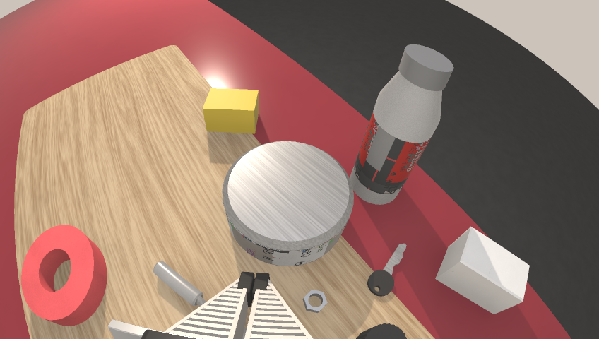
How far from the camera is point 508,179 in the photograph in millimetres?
1200

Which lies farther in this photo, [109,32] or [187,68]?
[109,32]

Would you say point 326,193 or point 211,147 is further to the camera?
point 211,147

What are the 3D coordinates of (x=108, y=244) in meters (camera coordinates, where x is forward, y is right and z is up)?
(0.171, -0.140, -0.055)

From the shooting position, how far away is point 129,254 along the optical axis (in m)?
0.169

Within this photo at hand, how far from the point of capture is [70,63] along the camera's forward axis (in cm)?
33.0

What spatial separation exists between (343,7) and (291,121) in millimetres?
2720

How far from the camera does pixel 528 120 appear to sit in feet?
5.268

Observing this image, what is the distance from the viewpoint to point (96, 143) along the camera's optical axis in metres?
0.230

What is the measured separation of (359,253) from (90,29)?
2.023 feet

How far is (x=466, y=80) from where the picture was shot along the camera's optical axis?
1.797m

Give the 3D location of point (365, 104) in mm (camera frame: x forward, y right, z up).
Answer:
(1436, 346, 343)

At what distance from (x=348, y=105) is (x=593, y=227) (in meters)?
1.940

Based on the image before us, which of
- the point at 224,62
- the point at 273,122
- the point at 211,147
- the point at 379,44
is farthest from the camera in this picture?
the point at 379,44

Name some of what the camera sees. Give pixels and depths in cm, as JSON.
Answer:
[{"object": "nut", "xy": [318, 294], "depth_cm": 16.4}, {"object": "key", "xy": [386, 274], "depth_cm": 17.7}, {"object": "bottle", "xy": [400, 124], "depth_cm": 15.6}, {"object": "can", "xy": [287, 202], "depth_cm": 16.9}, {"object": "block", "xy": [231, 110], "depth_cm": 23.2}]

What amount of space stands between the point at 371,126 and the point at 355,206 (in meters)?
0.067

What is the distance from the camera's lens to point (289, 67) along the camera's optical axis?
0.333 meters

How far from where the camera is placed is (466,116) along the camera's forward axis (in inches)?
58.88
